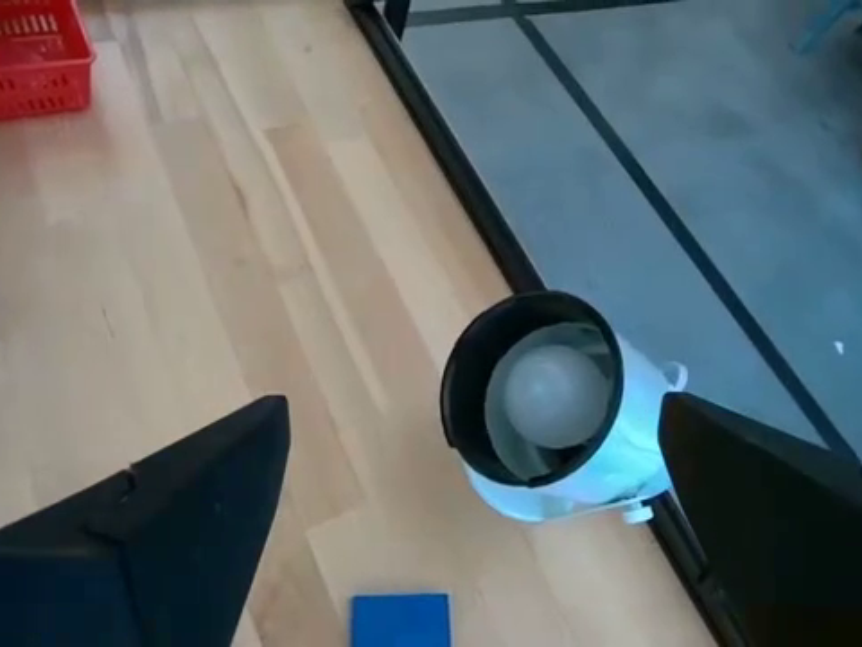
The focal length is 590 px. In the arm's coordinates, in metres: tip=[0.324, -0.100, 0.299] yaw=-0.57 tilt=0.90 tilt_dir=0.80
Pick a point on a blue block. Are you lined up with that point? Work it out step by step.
Blue block: at (399, 617)
Spot straight below the gripper: (325, 580)
Offset right in the image ≈ 0.047 m
Offset up in the image ≈ -0.021 m
Image right, in the arm's axes = (cos(yaw), sin(yaw)) = (cos(-0.57), sin(-0.57)) = (0.842, -0.540)
Image up, in the arm's axes = (-sin(yaw), cos(yaw)) = (0.540, 0.842)
Move = offset right × image right + offset up × image up = 0.047 × (0.842, -0.540) + (-0.021) × (0.540, 0.842) = (0.028, -0.043) m
New position = tip + move = (0.324, -0.100) + (0.028, -0.043) = (0.352, -0.143) m
Length of the move = √(0.028² + (-0.043)²) = 0.051 m
Lined up (within 0.02 m)? 0.051 ≥ 0.02, so no
